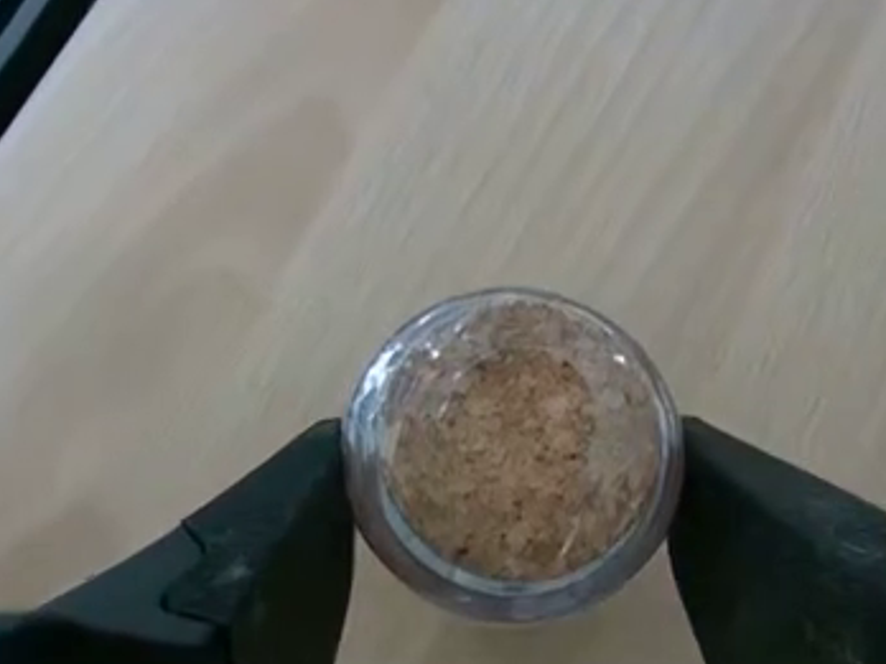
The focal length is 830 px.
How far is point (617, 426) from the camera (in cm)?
9.1
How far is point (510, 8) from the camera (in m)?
0.181
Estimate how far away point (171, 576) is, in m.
0.064
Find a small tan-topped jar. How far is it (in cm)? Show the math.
Pixel: (513, 421)
Edges: (347, 455), (681, 455)
Span in the image = 681 - 347 = 334 px
True span ≈ 3.7 cm
Depth = focal length · true span / span in the image = 830 · 3.7 / 334 = 9.2 cm
